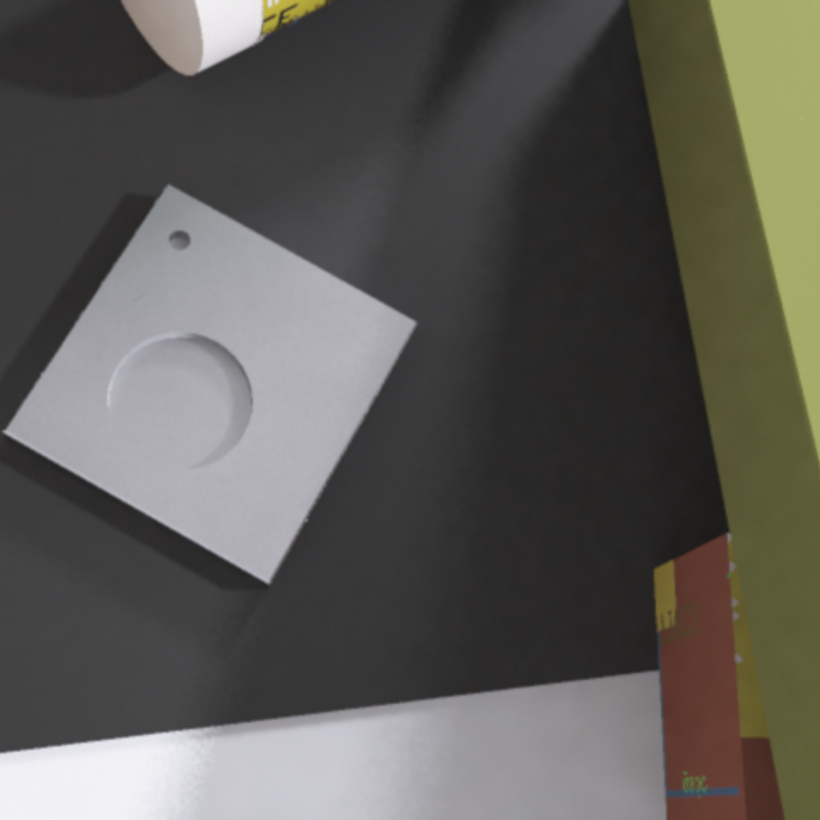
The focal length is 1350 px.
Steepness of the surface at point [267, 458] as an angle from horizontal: 0 degrees
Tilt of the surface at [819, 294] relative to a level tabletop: 15 degrees
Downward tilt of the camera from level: 70 degrees
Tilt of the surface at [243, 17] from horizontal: 80 degrees
